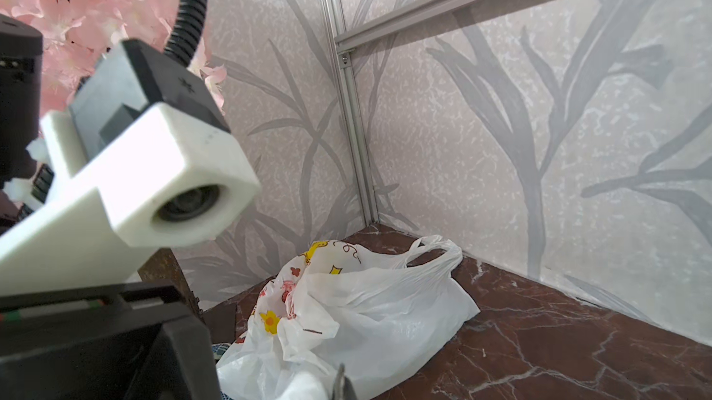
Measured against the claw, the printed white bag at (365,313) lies right.
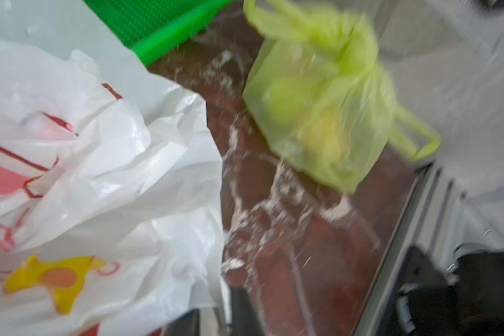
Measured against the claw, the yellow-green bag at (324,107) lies right.
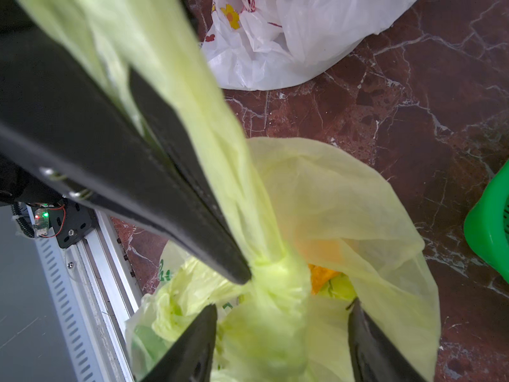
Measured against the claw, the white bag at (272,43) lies left.
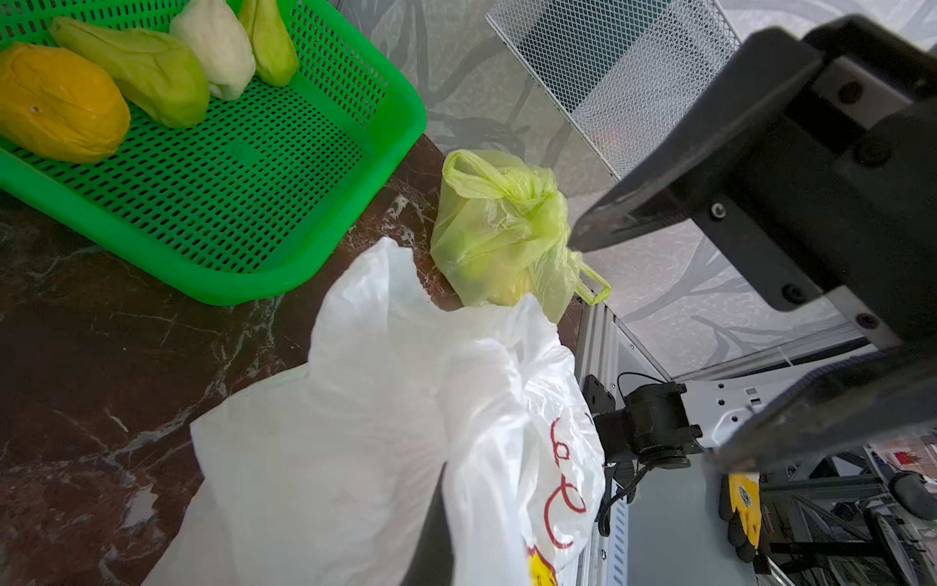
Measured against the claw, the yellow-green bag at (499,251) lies right.
